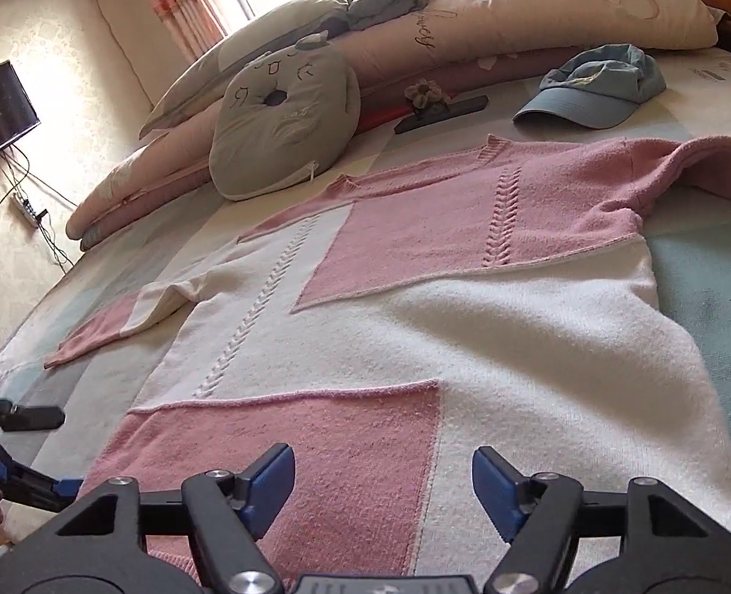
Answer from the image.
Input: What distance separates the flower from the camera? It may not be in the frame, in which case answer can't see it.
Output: around 68.9cm
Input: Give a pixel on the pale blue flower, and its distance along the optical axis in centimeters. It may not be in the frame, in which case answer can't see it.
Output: can't see it
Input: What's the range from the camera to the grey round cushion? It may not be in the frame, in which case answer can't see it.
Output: around 72.5cm
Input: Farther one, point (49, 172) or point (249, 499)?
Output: point (49, 172)
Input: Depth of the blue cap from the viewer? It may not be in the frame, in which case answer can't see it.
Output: around 46.9cm
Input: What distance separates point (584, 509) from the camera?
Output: around 7.6cm
